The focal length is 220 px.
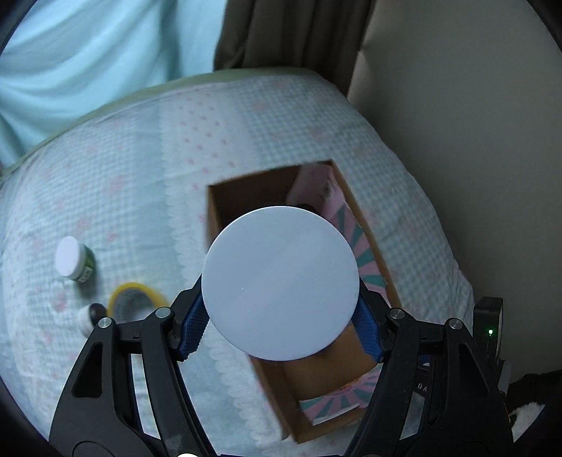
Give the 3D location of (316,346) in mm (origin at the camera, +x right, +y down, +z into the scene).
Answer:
(15, 54, 77)

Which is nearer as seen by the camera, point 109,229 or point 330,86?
point 109,229

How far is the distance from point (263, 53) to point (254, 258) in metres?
0.70

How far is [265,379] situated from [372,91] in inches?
32.02

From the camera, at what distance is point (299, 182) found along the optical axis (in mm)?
299

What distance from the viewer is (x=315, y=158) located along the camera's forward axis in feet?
1.35

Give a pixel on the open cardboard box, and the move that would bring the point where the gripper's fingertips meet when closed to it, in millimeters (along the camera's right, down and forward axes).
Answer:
(365, 229), offset (101, -19, 114)

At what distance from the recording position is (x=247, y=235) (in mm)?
89

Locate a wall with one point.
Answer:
[457,105]

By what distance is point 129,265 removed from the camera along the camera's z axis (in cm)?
27.3

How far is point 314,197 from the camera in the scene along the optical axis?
334mm

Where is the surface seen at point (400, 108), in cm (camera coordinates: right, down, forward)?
(37.5, -33.8, 54.6)

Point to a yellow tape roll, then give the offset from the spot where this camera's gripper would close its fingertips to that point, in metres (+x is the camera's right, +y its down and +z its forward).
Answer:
(135, 302), offset (-0.219, 0.096, 0.122)

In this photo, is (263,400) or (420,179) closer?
(263,400)

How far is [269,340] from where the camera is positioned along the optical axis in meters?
0.08

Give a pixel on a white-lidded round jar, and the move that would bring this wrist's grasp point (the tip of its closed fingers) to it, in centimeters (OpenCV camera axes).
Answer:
(280,283), offset (0.0, -0.8, -4.7)

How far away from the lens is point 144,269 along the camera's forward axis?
27.6 cm

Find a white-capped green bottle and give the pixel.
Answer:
(74, 258)

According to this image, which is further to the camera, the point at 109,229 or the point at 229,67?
the point at 229,67

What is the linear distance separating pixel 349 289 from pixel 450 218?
0.63 meters

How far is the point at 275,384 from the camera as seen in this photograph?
0.18m

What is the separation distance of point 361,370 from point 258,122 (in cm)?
50.2
